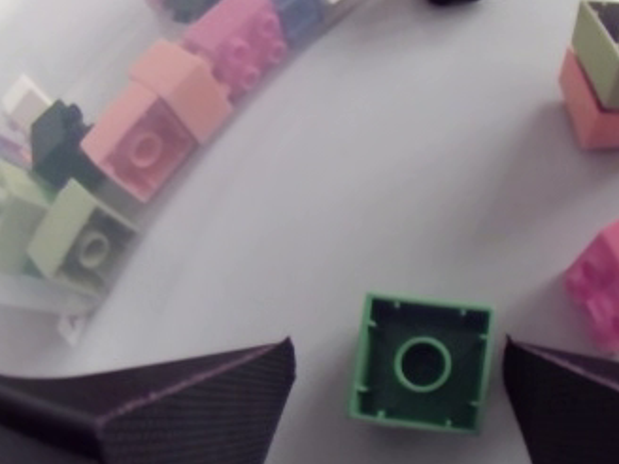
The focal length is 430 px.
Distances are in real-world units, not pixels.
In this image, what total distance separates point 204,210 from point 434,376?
3.96 inches

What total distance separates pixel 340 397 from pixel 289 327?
0.03 metres

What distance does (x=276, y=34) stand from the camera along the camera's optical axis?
15.6 cm

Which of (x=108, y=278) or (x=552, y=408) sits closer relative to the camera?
(x=552, y=408)

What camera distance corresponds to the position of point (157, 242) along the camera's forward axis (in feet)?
0.51

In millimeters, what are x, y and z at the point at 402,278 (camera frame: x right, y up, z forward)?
(28, -14, 125)

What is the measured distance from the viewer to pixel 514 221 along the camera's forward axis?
0.12 meters

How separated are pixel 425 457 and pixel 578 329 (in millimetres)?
58

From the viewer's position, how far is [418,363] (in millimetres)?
92

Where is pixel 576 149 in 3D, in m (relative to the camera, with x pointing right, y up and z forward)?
(0.089, 0.029, 0.123)

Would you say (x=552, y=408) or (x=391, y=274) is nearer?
(x=552, y=408)

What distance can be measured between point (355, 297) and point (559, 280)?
62 millimetres

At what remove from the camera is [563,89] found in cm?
12.7

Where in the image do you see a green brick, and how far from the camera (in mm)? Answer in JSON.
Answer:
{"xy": [419, 364], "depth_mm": 92}

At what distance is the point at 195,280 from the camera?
0.14 metres

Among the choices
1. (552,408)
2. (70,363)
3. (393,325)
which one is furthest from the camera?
(70,363)

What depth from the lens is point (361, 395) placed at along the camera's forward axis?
0.306ft

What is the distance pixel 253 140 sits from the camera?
16.0 centimetres
